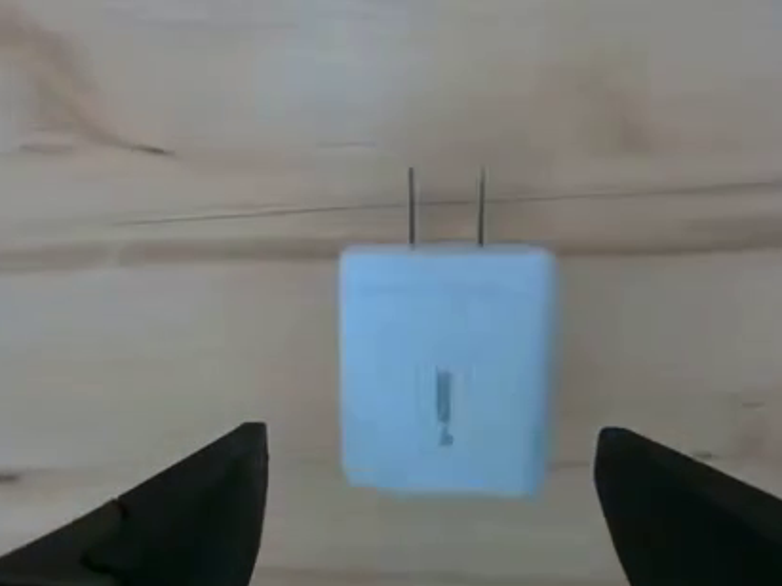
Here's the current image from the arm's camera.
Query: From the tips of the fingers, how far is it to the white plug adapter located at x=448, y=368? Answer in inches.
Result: About 0.6 in.
